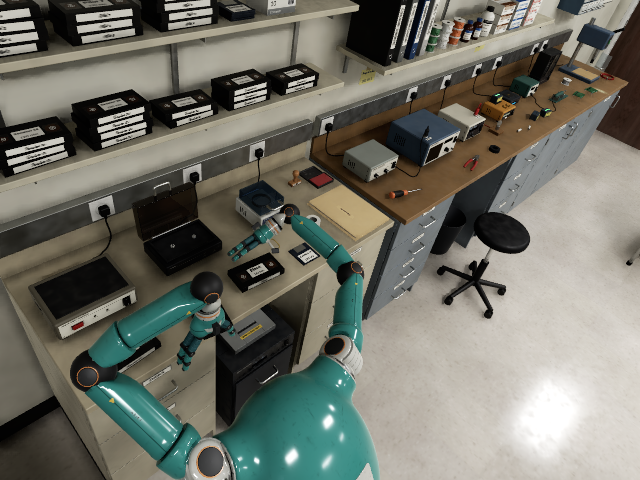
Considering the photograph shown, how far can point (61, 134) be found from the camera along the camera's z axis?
1.261 metres

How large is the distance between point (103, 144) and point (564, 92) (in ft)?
11.215

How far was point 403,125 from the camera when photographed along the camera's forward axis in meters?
2.483

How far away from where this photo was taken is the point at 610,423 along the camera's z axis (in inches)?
101.41

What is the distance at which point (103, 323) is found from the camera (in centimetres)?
152.1

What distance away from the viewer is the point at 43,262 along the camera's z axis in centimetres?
165.9

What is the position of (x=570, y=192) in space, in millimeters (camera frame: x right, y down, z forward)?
(2261, -429, 4253)

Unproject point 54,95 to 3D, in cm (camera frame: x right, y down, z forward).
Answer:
(-77.4, -42.2, 137.4)

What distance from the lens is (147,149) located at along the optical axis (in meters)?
1.715

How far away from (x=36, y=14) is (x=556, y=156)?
12.098ft

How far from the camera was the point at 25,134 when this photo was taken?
48.68 inches

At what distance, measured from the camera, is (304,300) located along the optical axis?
6.763 feet

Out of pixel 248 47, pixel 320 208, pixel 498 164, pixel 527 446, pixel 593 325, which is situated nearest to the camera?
pixel 248 47

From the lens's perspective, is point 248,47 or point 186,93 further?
point 248,47

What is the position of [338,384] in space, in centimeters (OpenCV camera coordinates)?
(4.9, 38.0, 124.0)

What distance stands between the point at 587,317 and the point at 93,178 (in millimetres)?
3064

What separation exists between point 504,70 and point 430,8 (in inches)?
73.10

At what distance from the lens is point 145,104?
1388 millimetres

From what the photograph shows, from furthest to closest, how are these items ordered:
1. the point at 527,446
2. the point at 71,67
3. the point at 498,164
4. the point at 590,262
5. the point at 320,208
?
the point at 590,262, the point at 498,164, the point at 527,446, the point at 320,208, the point at 71,67

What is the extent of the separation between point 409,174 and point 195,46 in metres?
1.247

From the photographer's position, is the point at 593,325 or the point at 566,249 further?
the point at 566,249

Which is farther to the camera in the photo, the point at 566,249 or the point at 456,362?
the point at 566,249

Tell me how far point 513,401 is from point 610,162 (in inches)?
132.01
